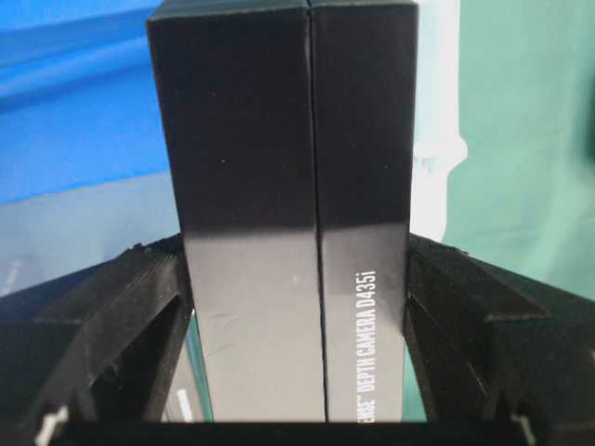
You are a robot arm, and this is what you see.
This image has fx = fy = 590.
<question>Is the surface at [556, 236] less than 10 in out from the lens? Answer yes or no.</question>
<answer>no</answer>
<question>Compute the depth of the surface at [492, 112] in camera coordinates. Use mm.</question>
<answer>483 mm</answer>
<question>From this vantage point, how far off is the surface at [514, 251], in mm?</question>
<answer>544 mm</answer>
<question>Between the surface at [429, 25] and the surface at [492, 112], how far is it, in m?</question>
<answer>0.242 m</answer>
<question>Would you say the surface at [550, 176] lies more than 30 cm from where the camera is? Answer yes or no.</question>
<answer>yes</answer>
